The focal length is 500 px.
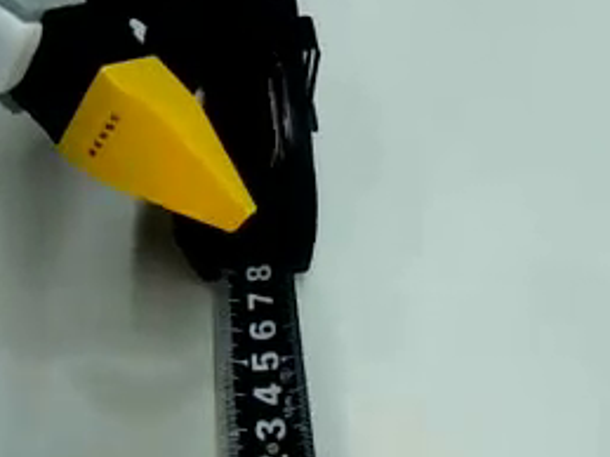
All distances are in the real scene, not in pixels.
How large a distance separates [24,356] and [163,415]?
0.06 meters

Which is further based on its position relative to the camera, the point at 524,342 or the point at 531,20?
the point at 531,20

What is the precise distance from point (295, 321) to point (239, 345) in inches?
0.70

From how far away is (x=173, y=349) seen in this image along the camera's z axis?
15.7 centimetres

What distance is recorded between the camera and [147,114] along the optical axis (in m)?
0.11

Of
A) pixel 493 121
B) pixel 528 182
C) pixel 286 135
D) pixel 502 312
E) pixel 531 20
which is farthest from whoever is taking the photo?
pixel 531 20

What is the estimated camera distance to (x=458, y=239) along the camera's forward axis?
0.17m

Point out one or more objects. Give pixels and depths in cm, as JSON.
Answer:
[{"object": "short blade", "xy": [269, 380], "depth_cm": 12.9}]

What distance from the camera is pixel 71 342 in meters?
0.16

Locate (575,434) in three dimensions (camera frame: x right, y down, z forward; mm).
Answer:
(87, 64, 131)

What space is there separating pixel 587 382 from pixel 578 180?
8.8 centimetres

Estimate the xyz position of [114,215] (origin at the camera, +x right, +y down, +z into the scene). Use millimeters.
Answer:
(-77, -6, 190)

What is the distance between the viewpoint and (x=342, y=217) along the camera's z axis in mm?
182

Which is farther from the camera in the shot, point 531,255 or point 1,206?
point 1,206

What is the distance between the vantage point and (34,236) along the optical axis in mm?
188

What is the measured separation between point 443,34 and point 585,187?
0.12 meters

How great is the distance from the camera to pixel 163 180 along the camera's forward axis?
0.12 metres

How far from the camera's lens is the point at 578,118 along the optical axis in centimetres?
20.8
